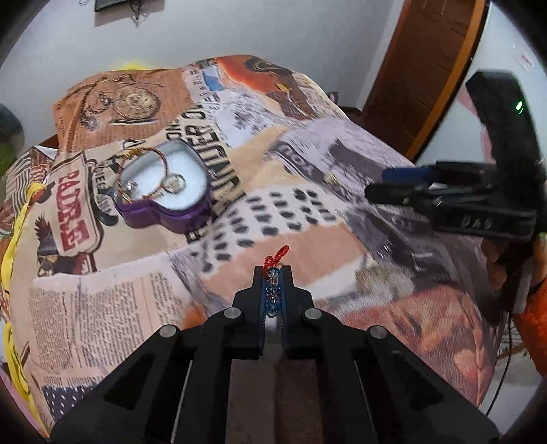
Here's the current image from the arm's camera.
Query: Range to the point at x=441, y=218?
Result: 9.4 cm
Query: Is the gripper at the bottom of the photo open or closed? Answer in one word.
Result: Closed
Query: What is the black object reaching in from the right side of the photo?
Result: A black robot arm
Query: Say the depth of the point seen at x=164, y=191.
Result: 17.1 cm
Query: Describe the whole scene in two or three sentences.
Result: A bed or similar soft surface is covered with a patterned cloth in brown, cream, black and reddish tones, with a few small items of jewelry lying on it. A small round container holding jewelry sits toward the left, and a black robot arm reaches in from the right. Black gripper fingers show at the bottom of the view, and a pale wall and a brown door-like panel are in the background.
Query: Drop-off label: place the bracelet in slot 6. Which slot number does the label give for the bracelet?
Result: The label says the bracelet goes in slot 6.
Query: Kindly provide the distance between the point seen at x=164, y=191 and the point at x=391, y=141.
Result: 203.6 cm
